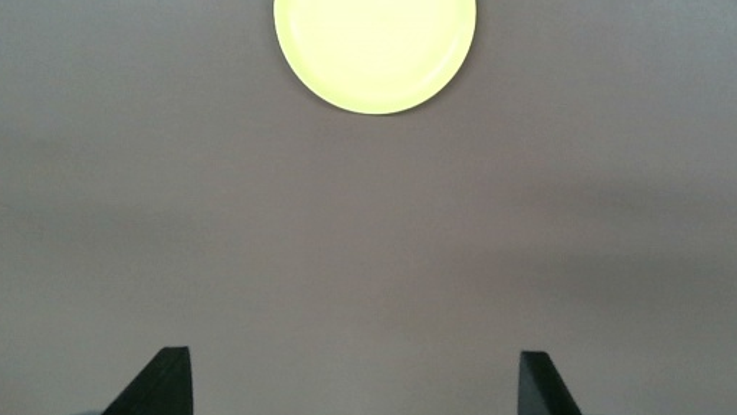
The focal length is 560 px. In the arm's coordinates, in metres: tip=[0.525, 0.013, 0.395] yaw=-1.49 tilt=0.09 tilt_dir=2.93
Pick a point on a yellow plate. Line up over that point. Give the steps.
Yellow plate: at (373, 5)
Spot straight below the gripper: (393, 142)
Offset right in the image ≈ -0.016 m
Offset up in the image ≈ 0.132 m
Image right, in the arm's axes = (cos(yaw), sin(yaw)) = (cos(-1.49), sin(-1.49)) = (0.081, -0.997)
Image up, in the arm's axes = (-sin(yaw), cos(yaw)) = (0.997, 0.081)
Move = offset right × image right + offset up × image up = -0.016 × (0.081, -0.997) + 0.132 × (0.997, 0.081) = (0.130, 0.027) m
Target = tip + move = (0.525, 0.013) + (0.130, 0.027) = (0.655, 0.040) m
Distance to move = √(0.130² + 0.027²) = 0.133 m
Lined up before moving (within 0.02 m)? 0.133 ≥ 0.02, so no
